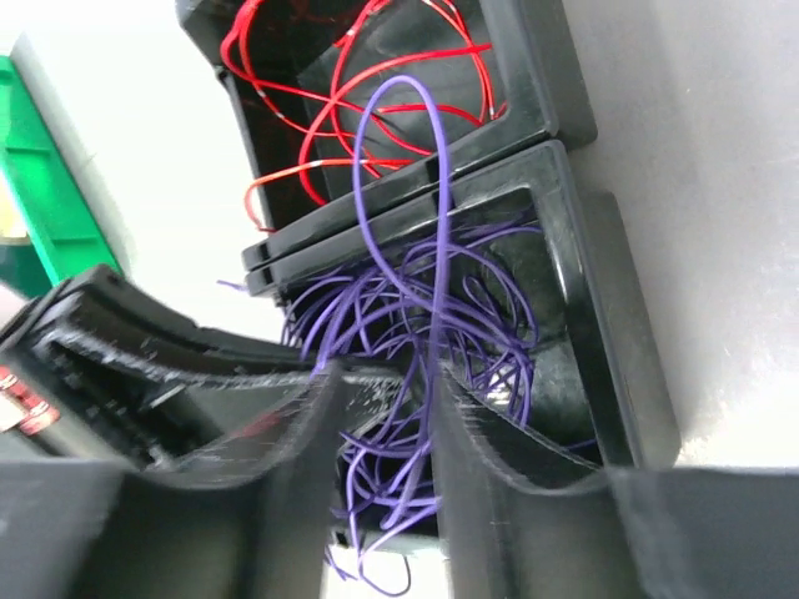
Prompt: Which side would I find the black three-bay plastic tray at (x=533, y=68) on relative to my fingers, left or right?
Response: Right.

Prompt: How far ahead of your fingertips is the black three-bay plastic tray at (x=533, y=68), counting only the way the gripper faces, in cm?
Response: 4.0 centimetres.

Prompt: How far left or right should I steer the arm to line up with the green tray at (x=65, y=233), in cm?
Response: 30.8 centimetres to the left.

